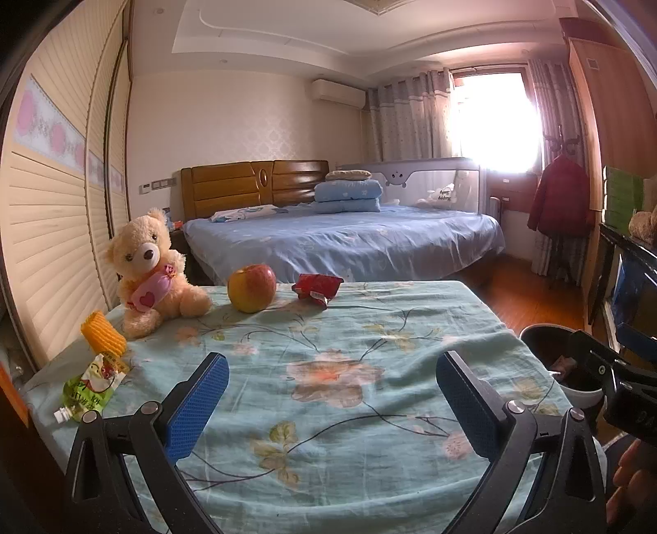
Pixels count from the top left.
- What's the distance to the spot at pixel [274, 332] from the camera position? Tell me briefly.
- From the lens, the spot at pixel [274, 332] is about 378 mm away.
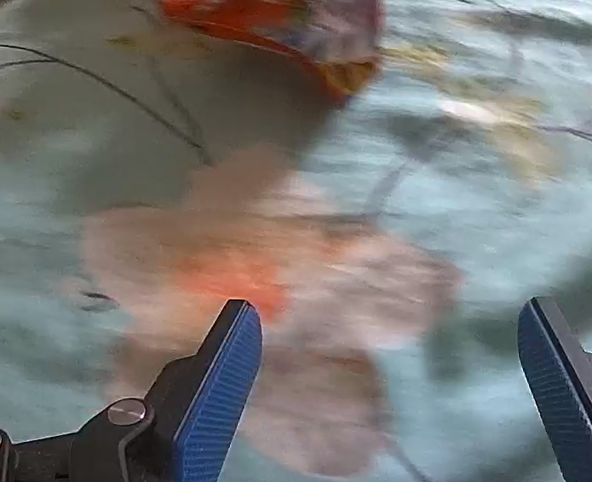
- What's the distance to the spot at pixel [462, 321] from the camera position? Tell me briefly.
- From the lens, the spot at pixel [462, 321] is about 146 mm away.
